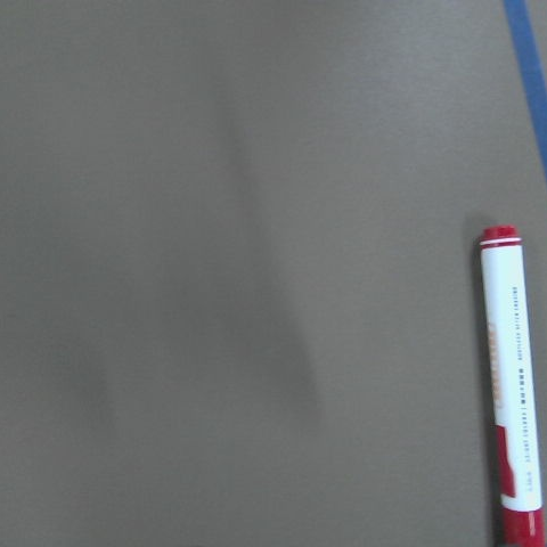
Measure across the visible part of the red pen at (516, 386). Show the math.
True size ≈ 1.5 cm
Endpoints: (493, 388), (532, 385)
Apparent size = √((532 − 493)² + (388 − 385)²) = 39 px
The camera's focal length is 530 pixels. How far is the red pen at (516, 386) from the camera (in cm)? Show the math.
Distance from the camera = focal length × true size / apparent size = 530 × 1.5 / 39 = 20.4 cm
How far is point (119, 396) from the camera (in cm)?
21.0
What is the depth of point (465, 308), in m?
0.223
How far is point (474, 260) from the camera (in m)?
0.224
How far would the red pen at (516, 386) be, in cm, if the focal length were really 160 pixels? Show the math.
Distance from the camera = focal length × true size / apparent size = 160 × 1.5 / 39 = 6.2 cm
